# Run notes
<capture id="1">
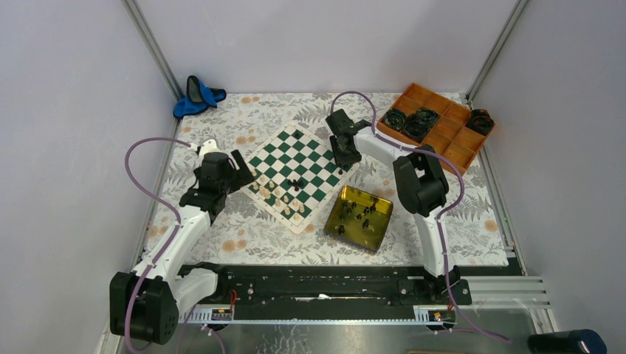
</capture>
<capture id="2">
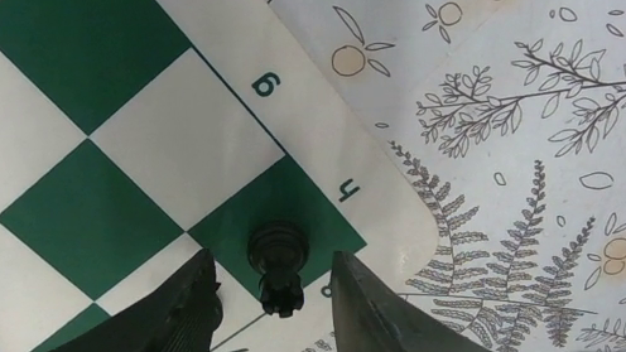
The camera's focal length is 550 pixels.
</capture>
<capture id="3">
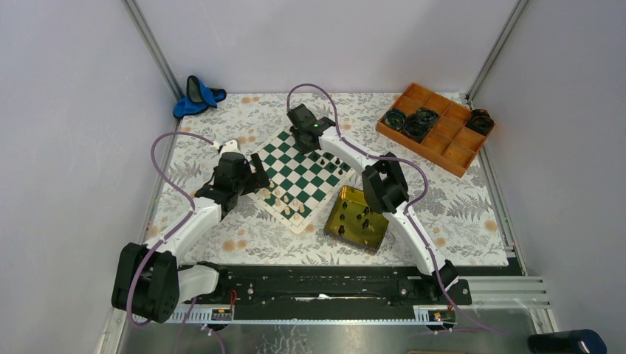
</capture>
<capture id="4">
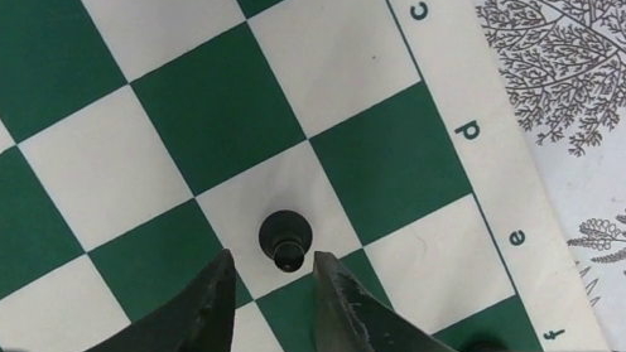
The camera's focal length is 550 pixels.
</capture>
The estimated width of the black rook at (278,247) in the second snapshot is 0.5 inches.
